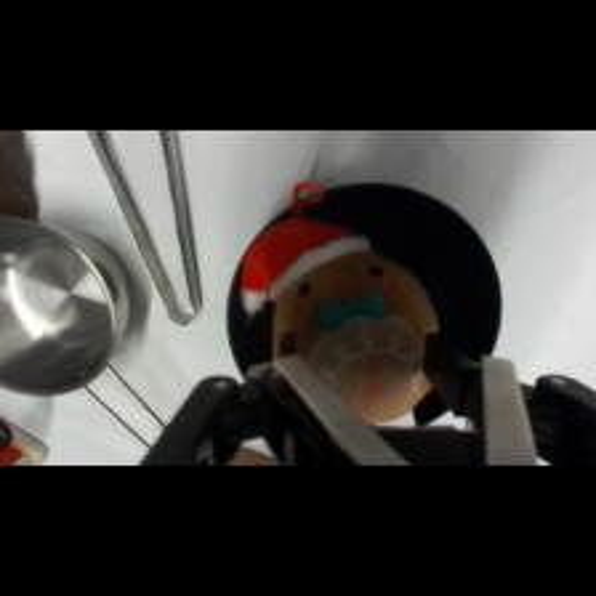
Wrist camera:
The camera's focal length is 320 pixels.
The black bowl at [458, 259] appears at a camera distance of 211 mm.
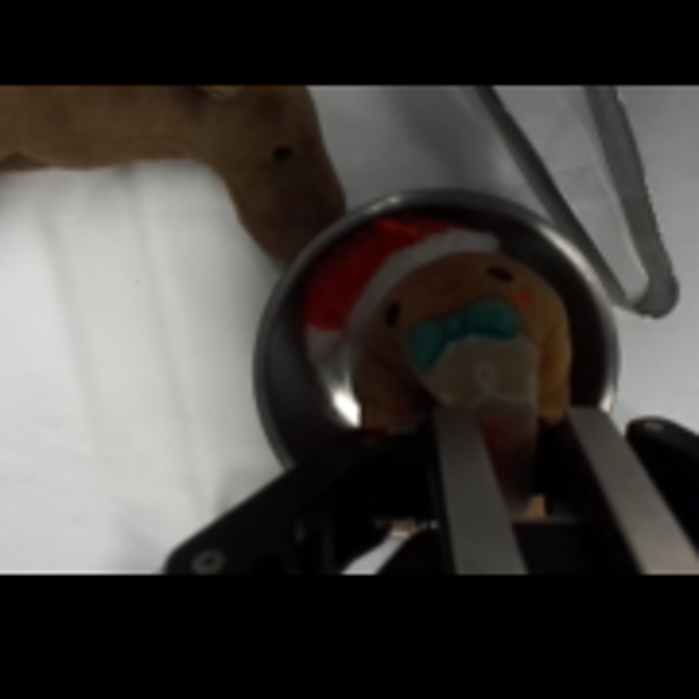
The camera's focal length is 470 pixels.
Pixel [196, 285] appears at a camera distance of 211 mm.
